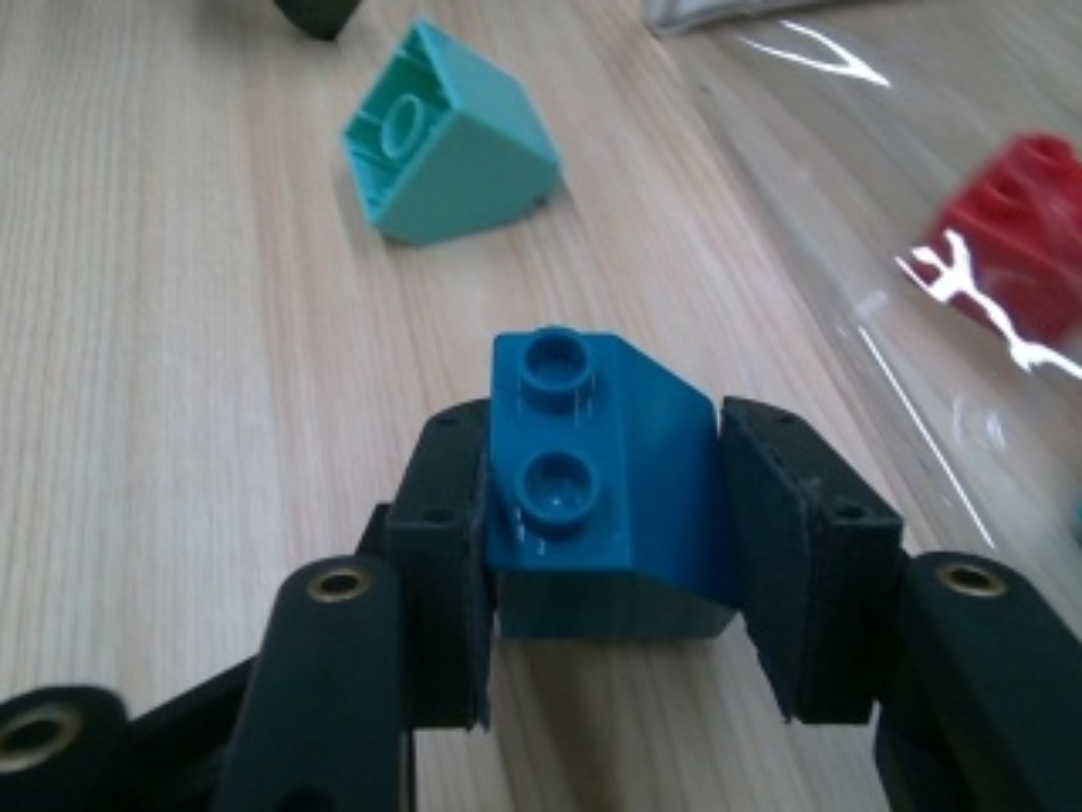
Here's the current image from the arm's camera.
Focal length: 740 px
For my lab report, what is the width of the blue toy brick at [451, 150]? 42 millimetres.
